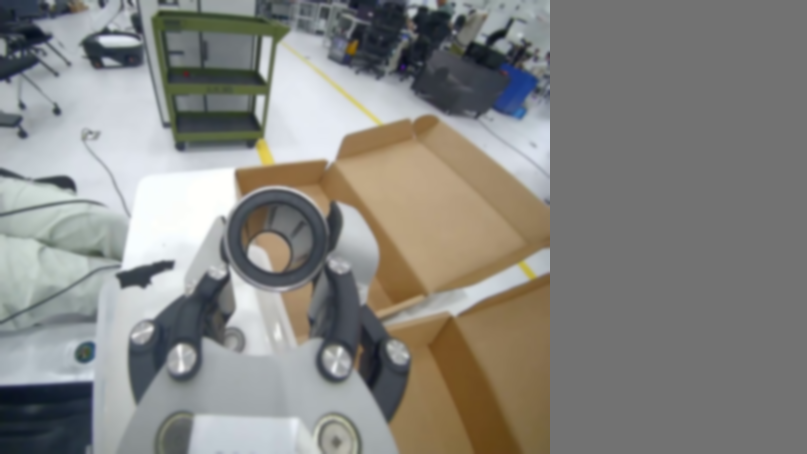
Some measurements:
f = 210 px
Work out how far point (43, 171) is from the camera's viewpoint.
It's roughly 115.5 centimeters from the lens.
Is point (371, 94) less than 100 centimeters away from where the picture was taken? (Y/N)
N.
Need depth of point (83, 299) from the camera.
I'd say 44.5 centimeters.
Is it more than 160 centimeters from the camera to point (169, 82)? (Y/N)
N.
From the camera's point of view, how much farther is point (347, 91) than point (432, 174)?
Depth difference is 201.8 centimeters.
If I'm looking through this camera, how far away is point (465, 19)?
I'd say 208.9 centimeters.
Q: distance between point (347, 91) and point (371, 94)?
Just about 33.2 centimeters.
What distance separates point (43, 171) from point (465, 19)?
About 446.2 centimeters apart.
